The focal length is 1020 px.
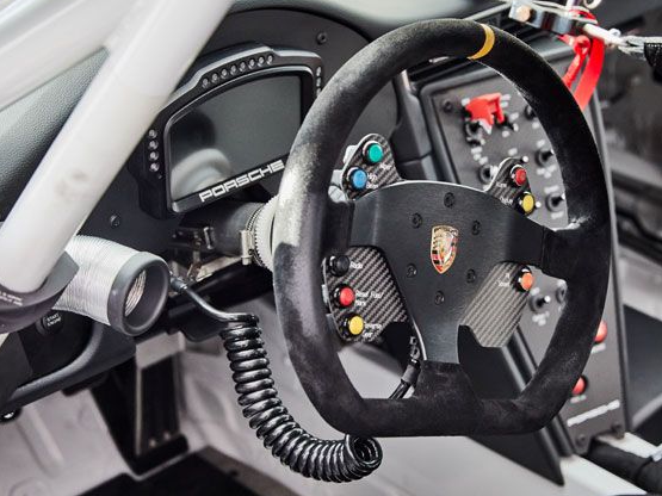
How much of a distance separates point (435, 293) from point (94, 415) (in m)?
1.37

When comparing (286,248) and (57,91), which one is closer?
(286,248)

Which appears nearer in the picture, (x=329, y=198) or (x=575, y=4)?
(x=329, y=198)

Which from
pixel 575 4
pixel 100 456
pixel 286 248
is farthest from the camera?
pixel 100 456

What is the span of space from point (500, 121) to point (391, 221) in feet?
2.04

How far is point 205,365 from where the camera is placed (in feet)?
7.63

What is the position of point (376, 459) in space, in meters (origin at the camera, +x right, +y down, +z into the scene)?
(0.05, 0.23, 1.10)

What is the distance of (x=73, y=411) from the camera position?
88.8 inches

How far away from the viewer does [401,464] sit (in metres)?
1.95

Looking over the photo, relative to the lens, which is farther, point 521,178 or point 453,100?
point 453,100

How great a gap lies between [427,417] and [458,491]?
81 cm

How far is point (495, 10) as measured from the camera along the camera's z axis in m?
1.65

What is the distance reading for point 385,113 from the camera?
157 cm

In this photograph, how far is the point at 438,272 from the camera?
1.11 meters

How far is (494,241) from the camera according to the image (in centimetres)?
116

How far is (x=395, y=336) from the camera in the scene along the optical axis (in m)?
1.82

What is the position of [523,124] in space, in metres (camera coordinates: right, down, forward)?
(0.31, -0.20, 1.66)

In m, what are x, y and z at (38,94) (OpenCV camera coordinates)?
(-0.35, -0.18, 1.21)

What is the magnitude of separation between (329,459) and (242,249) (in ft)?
0.88

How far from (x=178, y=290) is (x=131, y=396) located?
1.04 m

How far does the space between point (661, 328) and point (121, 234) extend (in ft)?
4.23

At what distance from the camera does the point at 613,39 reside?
1373 millimetres

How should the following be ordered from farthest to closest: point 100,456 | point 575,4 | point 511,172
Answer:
point 100,456, point 575,4, point 511,172
